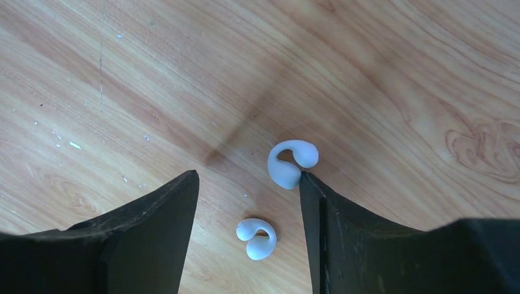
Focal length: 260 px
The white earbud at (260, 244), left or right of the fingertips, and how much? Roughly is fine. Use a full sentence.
To be in line with the white earbud at (260, 244), the fingertips should slide 8 mm to the right.
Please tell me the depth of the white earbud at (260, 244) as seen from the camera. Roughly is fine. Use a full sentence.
The depth at the white earbud at (260, 244) is 170 mm.
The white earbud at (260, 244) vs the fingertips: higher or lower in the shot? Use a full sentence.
In the shot, the white earbud at (260, 244) appears lower than the fingertips.
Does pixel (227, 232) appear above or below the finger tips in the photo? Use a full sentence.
In the photo, pixel (227, 232) is below the finger tips.
